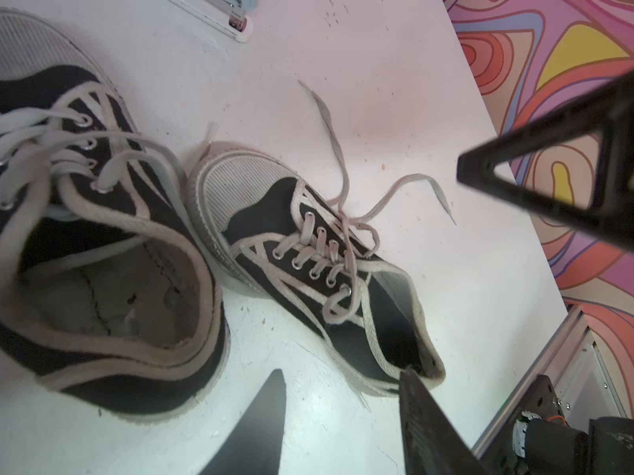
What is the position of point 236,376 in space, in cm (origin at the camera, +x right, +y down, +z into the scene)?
(-6.0, 9.9, 21.0)

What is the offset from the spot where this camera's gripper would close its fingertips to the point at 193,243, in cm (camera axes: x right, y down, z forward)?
(-7.5, -4.6, 5.5)

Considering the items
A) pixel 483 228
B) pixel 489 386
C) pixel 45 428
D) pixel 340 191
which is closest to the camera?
pixel 45 428

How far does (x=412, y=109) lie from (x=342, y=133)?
0.473ft

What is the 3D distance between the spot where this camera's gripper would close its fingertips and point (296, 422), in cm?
15.6

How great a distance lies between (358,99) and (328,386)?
0.30 meters

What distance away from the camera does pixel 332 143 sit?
0.30 meters

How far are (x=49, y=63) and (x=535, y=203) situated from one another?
276 millimetres

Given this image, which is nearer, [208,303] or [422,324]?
[208,303]

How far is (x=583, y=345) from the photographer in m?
0.44

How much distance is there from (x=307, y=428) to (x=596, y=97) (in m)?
0.27

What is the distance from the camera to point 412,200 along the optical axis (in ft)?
1.09

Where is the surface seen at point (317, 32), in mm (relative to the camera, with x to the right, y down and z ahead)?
(1, -236, 325)

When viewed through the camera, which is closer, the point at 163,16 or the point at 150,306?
the point at 150,306

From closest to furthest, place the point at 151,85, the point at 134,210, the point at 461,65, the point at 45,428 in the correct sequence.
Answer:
the point at 134,210 < the point at 45,428 < the point at 151,85 < the point at 461,65

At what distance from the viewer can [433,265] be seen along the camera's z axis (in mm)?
324

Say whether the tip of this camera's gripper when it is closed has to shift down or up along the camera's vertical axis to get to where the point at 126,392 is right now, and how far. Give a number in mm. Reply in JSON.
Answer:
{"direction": "down", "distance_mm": 20}

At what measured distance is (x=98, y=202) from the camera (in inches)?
5.24

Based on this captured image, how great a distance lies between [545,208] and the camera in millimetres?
117

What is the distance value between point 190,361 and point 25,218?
8.6 centimetres

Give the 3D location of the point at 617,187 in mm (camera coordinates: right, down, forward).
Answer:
(121, -19, 96)

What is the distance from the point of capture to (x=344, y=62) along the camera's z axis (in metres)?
0.33

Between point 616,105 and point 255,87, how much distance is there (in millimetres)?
266

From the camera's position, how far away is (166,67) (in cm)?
23.7

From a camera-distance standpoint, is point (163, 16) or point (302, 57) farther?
point (302, 57)

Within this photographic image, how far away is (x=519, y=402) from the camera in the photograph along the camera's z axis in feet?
1.10

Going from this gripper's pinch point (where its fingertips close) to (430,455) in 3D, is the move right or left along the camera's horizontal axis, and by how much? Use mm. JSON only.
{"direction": "right", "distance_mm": 20}
